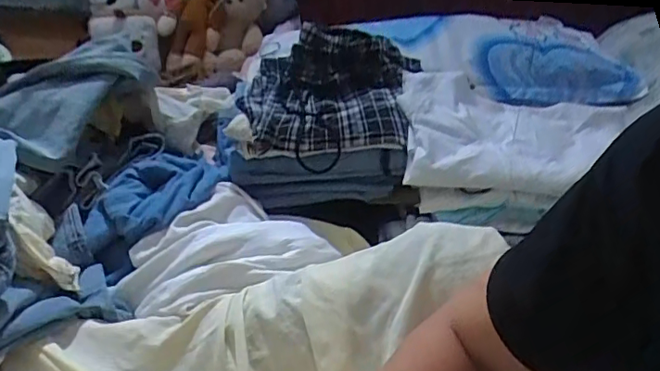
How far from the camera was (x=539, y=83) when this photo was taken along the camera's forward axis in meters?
1.078

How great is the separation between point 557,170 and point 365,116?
266 mm

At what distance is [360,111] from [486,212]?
8.88 inches

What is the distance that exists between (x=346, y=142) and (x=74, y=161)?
1.205 feet

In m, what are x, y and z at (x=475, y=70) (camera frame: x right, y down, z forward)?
(0.291, -0.228, 1.073)

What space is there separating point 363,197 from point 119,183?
1.118 feet

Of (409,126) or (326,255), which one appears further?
(409,126)

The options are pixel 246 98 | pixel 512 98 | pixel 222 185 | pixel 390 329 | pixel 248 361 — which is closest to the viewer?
pixel 390 329

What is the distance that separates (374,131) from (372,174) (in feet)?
0.203

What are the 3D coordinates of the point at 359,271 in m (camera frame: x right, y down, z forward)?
(0.027, 0.081, 0.506)

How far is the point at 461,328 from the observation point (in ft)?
1.198

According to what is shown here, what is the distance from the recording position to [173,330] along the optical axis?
56.6 centimetres

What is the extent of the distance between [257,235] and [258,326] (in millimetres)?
140

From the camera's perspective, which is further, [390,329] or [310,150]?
[310,150]

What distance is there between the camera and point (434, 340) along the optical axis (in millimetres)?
368

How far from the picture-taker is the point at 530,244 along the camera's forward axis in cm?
34.8

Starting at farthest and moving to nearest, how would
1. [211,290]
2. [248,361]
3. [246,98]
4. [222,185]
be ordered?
[246,98] → [222,185] → [211,290] → [248,361]

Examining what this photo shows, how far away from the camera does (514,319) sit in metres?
0.331

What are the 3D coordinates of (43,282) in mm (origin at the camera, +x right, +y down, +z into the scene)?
(-307, 104, 576)

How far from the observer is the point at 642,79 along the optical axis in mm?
1008

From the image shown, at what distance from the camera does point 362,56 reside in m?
0.837

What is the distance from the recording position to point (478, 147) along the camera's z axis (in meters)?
0.735

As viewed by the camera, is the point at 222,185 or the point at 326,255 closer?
the point at 326,255
